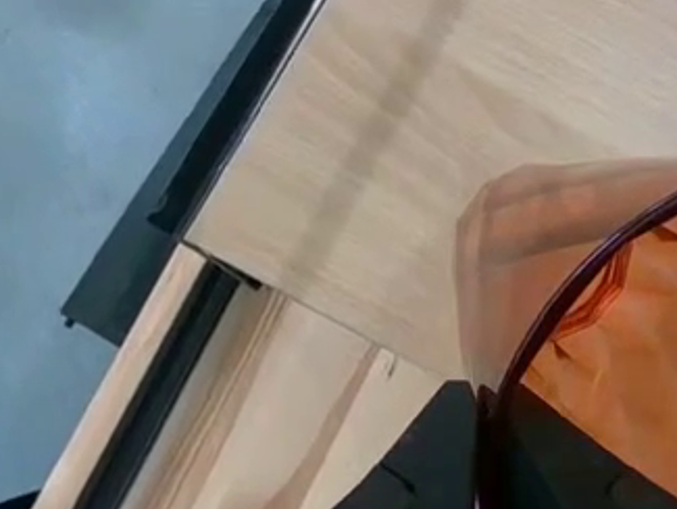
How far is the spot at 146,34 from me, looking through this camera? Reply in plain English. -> The distance between the lens and the spot at 146,34 is 53.3 inches.
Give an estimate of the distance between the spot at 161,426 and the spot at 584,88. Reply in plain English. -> The direct distance between the spot at 161,426 and the spot at 584,88 works out to 12.2 inches.
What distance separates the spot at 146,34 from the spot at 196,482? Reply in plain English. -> The estimated distance from the spot at 196,482 to the spot at 146,34 is 44.3 inches.
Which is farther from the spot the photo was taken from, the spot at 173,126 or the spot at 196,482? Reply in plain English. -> For the spot at 173,126 versus the spot at 196,482, the deeper object is the spot at 173,126.
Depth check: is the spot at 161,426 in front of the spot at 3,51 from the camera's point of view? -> Yep
